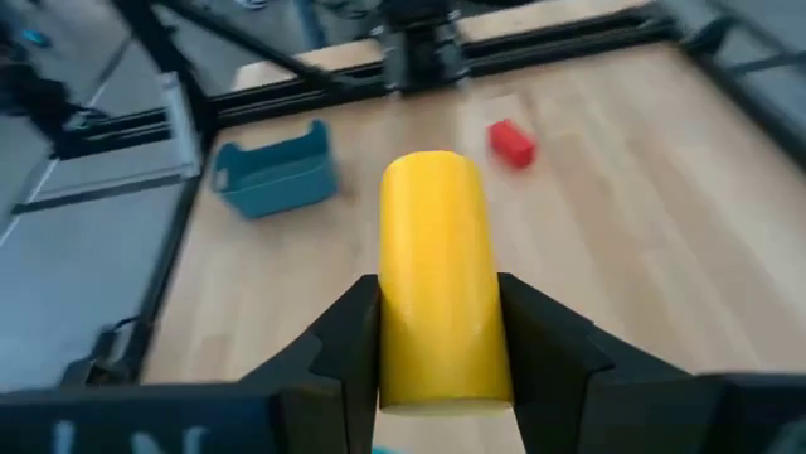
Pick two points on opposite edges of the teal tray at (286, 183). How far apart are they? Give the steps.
True size: about 15.1 cm
Edge pixels: (213, 188), (330, 157)
Size in pixels = sqrt((330 - 213)^2 + (188 - 157)^2) = 121 px
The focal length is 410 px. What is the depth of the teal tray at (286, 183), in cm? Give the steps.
Depth = focal length * true size / size in pixels = 410 * 15.1 / 121 = 51.2 cm
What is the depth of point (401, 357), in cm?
8.6
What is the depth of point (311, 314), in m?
0.42
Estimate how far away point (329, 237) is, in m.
0.48
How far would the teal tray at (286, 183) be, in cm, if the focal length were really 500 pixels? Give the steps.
Depth = focal length * true size / size in pixels = 500 * 15.1 / 121 = 62.4 cm
